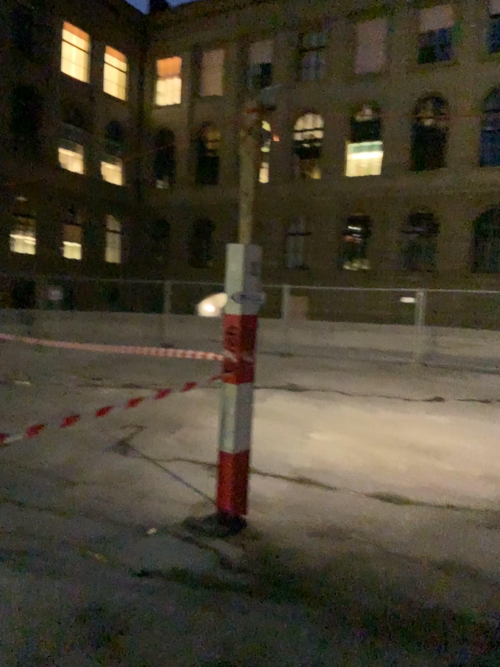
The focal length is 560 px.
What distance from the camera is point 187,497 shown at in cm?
451

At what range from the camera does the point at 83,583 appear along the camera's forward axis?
3.09m

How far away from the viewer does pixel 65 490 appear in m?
4.56

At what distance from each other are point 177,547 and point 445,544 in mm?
1821

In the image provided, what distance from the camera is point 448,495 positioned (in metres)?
4.58

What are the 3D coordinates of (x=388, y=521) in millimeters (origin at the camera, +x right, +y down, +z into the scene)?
(1039, 1456, 4172)

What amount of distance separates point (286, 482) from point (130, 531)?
1536mm

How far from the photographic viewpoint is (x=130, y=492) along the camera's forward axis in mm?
4543

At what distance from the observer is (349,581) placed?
323cm

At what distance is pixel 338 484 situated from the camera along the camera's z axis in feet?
15.7

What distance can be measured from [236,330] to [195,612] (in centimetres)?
184

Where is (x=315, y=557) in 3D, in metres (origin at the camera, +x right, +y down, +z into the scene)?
(0.43, 1.49, 3.60)

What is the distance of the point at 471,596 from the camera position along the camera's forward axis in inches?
124

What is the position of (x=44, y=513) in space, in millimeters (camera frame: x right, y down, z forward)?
(-1497, 1367, 4082)

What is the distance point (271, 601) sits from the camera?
118 inches
